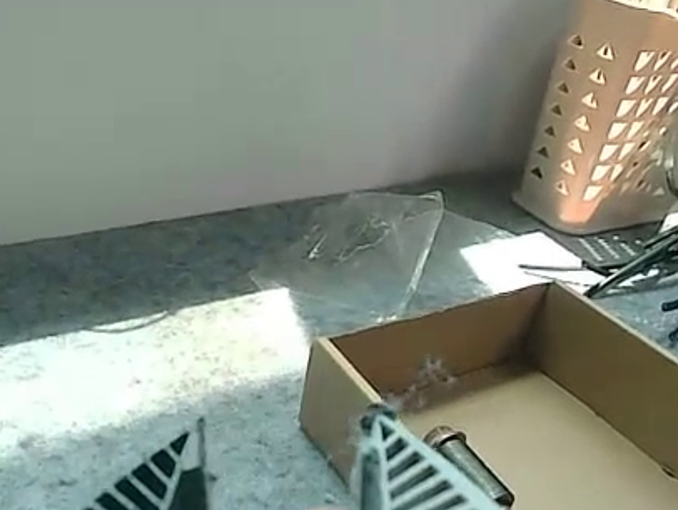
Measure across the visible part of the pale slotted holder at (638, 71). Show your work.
Real size ~ 15.5 cm
Edge pixels: (611, 228), (674, 11)
Apparent size = sqrt((674 - 611)**2 + (228 - 11)**2) = 226 px
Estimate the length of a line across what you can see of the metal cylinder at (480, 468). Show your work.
Real size ~ 4.4 cm
Edge pixels: (433, 428), (513, 497)
Apparent size = sqrt((513 - 433)**2 + (497 - 428)**2) = 106 px
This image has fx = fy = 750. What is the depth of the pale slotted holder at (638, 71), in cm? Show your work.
Distance from the camera = focal length * real size / apparent size = 750 * 15.5 / 226 = 51.4 cm
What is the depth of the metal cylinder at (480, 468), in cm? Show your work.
Distance from the camera = focal length * real size / apparent size = 750 * 4.4 / 106 = 31.1 cm
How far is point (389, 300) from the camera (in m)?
0.453
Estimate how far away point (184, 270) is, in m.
0.467
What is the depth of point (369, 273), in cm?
47.5
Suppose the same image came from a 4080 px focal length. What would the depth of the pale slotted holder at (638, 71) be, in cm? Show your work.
Distance from the camera = focal length * real size / apparent size = 4080 * 15.5 / 226 = 279.8 cm
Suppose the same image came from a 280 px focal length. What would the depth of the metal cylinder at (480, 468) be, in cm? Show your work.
Distance from the camera = focal length * real size / apparent size = 280 * 4.4 / 106 = 11.6 cm
